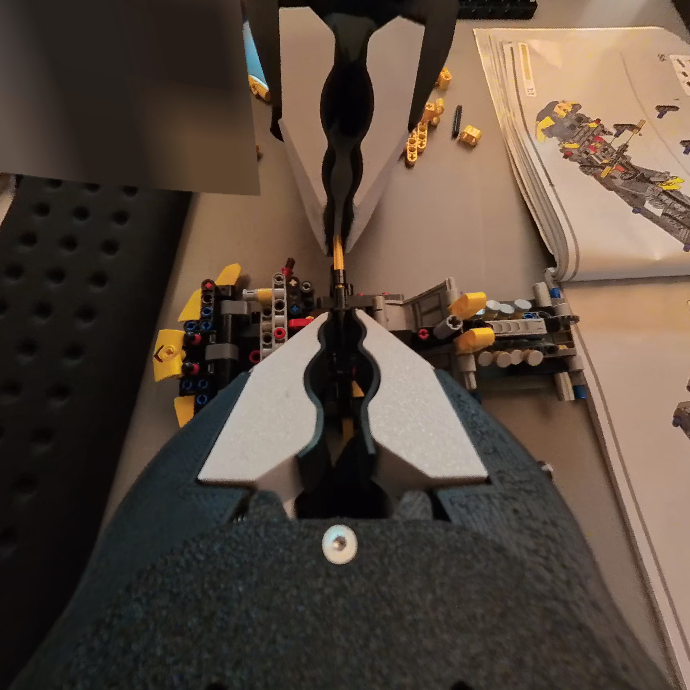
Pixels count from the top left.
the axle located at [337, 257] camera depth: 155 millimetres.
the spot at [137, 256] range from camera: 174 millimetres.
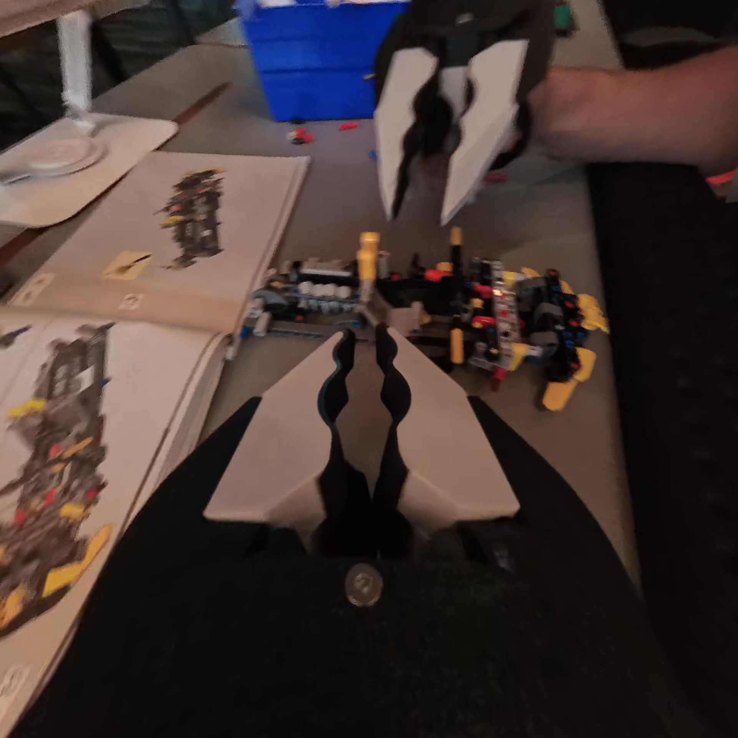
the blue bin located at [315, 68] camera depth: 362 millimetres.
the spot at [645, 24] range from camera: 821 millimetres.
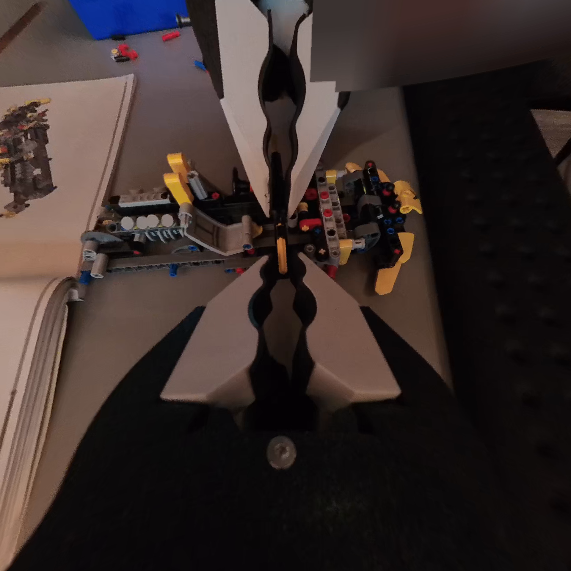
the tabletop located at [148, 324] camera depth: 166 millimetres.
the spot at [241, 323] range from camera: 88 millimetres.
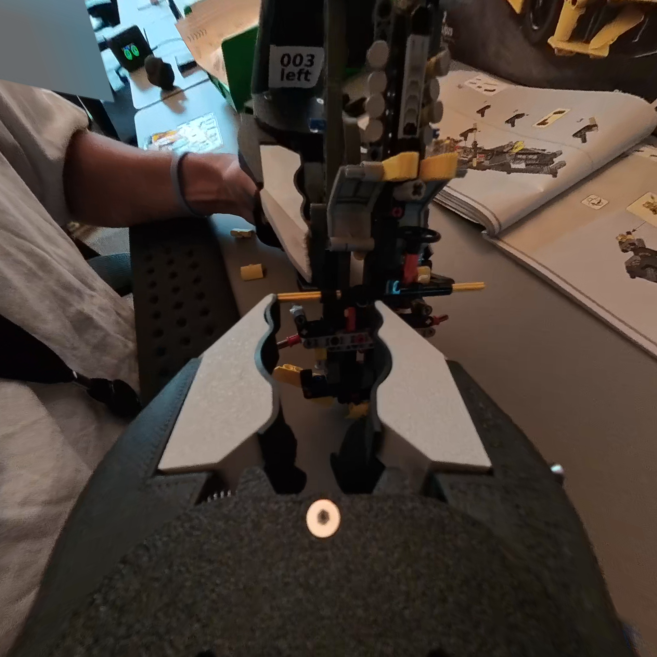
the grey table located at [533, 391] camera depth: 202 millimetres.
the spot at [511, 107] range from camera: 334 millimetres.
